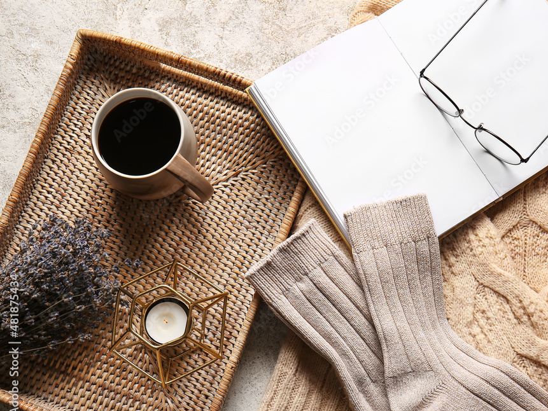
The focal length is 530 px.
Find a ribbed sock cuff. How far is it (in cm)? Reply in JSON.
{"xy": [293, 259], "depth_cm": 49.7}
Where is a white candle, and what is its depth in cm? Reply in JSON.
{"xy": [166, 320], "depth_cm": 47.7}
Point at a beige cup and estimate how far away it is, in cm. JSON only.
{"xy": [164, 174], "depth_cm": 43.4}
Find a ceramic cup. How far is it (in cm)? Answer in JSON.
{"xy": [147, 151], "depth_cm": 45.2}
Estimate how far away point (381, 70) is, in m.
0.517
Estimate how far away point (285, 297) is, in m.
0.497
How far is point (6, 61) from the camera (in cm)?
60.5
